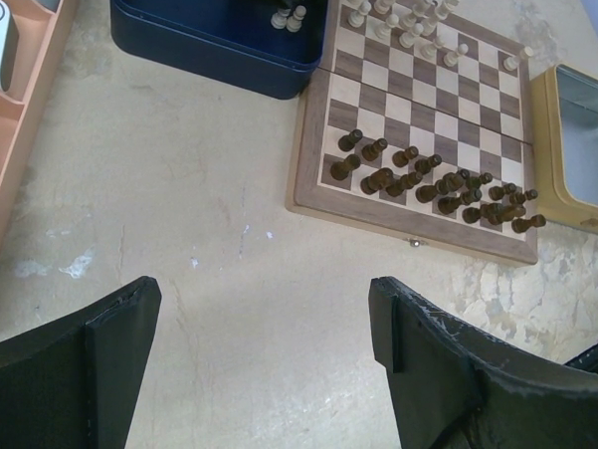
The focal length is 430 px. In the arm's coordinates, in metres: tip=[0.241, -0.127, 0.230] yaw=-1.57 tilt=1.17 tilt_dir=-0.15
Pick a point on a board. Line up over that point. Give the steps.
Board: pixel (451, 111)
Going straight down, the gripper lands at: (188, 324)
Gap right in the picture ≈ 0.262 m
Gap up in the picture ≈ 0.233 m
Picture right, in the arm's axes = (cos(yaw), sin(yaw)) = (cos(-1.57), sin(-1.57)) = (0.001, -1.000)
Picture up, in the arm's axes = (-sin(yaw), cos(yaw)) = (1.000, 0.001)
Move = gap right * picture right + gap up * picture up = 0.262 * (0.001, -1.000) + 0.233 * (1.000, 0.001) = (0.233, -0.262) m
Goal = tip + move = (0.241, -0.127) + (0.233, -0.262) = (0.474, -0.389) m
Distance to move = sqrt(0.233^2 + (-0.262)^2) = 0.351 m
Lined up already (within 0.02 m)? 0.351 >= 0.02, so no
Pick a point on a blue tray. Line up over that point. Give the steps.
Blue tray: pixel (266, 63)
Going straight down, the gripper lands at: (188, 324)
Gap right in the picture ≈ 0.041 m
Gap up in the picture ≈ 0.218 m
Picture right, in the arm's axes = (cos(yaw), sin(yaw)) = (cos(-1.57), sin(-1.57)) = (0.001, -1.000)
Picture up, in the arm's axes = (-sin(yaw), cos(yaw)) = (1.000, 0.001)
Move = gap right * picture right + gap up * picture up = 0.041 * (0.001, -1.000) + 0.218 * (1.000, 0.001) = (0.218, -0.041) m
Goal = tip + move = (0.241, -0.127) + (0.218, -0.041) = (0.459, -0.168) m
Distance to move = sqrt(0.218^2 + (-0.041)^2) = 0.222 m
Lined up already (within 0.02 m)? 0.222 >= 0.02, so no
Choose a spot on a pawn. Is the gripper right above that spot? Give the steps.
Pawn: pixel (521, 224)
Going straight down, the gripper lands at: (188, 324)
Gap right in the picture ≈ 0.337 m
Gap up in the picture ≈ 0.110 m
Picture right, in the arm's axes = (cos(yaw), sin(yaw)) = (cos(-1.57), sin(-1.57)) = (0.001, -1.000)
Picture up, in the arm's axes = (-sin(yaw), cos(yaw)) = (1.000, 0.001)
Move = gap right * picture right + gap up * picture up = 0.337 * (0.001, -1.000) + 0.110 * (1.000, 0.001) = (0.110, -0.337) m
Goal = tip + move = (0.241, -0.127) + (0.110, -0.337) = (0.351, -0.464) m
Distance to move = sqrt(0.110^2 + (-0.337)^2) = 0.354 m
Lined up (within 0.02 m)? 0.354 >= 0.02, so no
